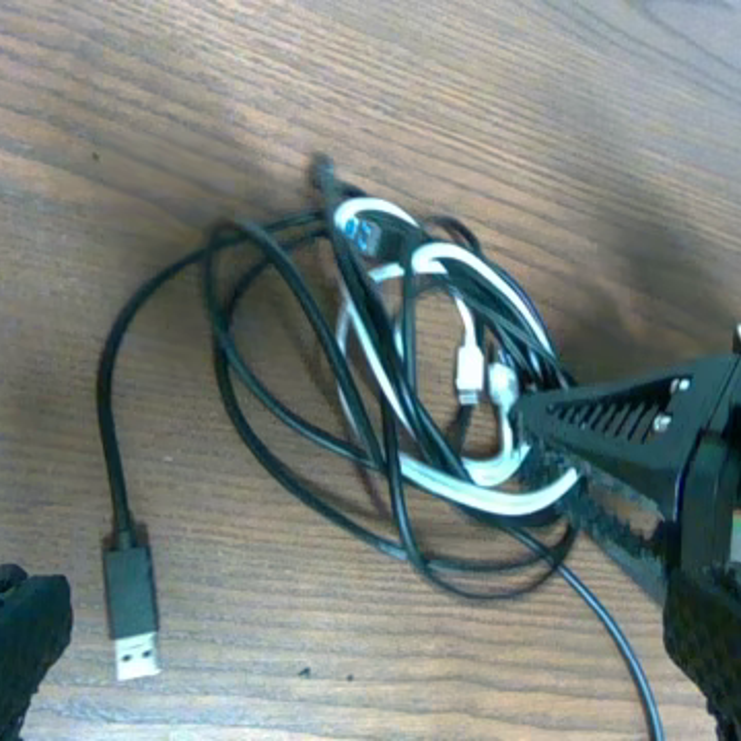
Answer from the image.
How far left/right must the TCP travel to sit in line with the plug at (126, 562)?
Left: 79 mm.

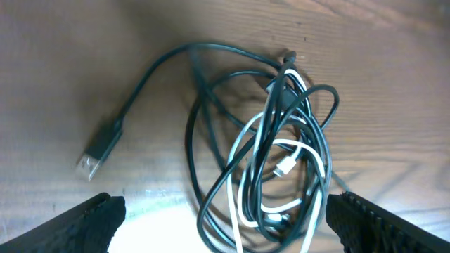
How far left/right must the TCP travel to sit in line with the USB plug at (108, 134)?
Left: 87 mm.

